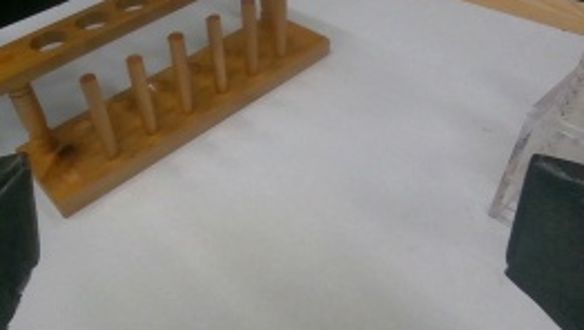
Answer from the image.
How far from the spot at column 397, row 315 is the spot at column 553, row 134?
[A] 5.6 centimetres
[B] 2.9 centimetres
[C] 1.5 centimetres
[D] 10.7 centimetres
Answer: D
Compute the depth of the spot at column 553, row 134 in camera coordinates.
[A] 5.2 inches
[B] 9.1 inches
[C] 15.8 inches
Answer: B
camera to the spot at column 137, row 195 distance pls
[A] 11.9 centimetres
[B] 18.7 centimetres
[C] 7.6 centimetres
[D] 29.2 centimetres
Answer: D
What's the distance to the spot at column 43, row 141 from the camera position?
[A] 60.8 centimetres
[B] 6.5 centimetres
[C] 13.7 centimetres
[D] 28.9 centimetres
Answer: D
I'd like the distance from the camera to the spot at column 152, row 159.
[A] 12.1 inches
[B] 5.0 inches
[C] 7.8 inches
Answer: A
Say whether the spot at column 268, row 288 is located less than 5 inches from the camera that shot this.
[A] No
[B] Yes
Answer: A
